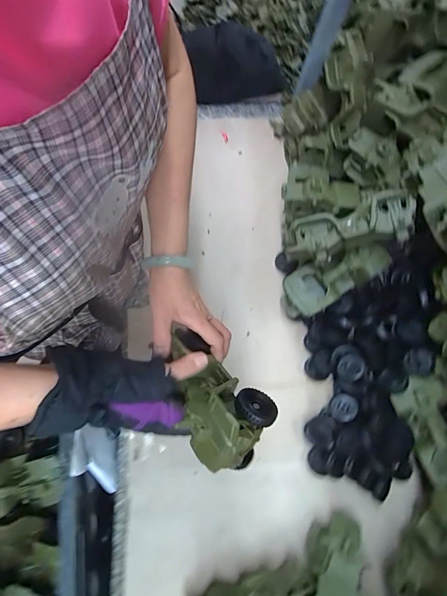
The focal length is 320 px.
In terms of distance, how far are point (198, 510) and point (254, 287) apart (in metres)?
0.39

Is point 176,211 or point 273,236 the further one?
point 273,236

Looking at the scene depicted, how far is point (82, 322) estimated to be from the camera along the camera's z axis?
478mm

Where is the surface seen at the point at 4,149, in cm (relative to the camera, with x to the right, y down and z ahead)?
(-11.3, -7.6, 15.7)

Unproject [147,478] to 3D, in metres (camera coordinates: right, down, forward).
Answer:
(-0.125, 0.292, 0.504)

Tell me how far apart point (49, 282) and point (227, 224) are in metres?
0.49

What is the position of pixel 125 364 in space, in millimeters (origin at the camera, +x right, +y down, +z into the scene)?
(-101, 69, 318)

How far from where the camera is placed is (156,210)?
0.38 meters

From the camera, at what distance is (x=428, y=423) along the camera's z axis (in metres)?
0.52

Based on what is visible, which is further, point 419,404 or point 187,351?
point 419,404

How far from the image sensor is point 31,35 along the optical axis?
157 millimetres

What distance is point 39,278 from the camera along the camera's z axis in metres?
0.20

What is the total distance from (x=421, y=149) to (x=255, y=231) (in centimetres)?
29.2

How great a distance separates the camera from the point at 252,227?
2.151 ft

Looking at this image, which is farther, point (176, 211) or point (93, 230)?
point (176, 211)

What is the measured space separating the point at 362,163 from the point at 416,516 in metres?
0.57

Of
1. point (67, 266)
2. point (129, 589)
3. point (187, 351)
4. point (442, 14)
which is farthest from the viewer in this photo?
point (442, 14)

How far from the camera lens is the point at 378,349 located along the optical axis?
21.45 inches

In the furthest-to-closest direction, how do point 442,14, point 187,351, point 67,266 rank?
point 442,14, point 187,351, point 67,266

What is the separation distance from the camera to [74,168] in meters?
0.20

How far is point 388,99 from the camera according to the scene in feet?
1.75

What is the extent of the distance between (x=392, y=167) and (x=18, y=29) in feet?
1.84

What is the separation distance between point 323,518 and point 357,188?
0.56 meters
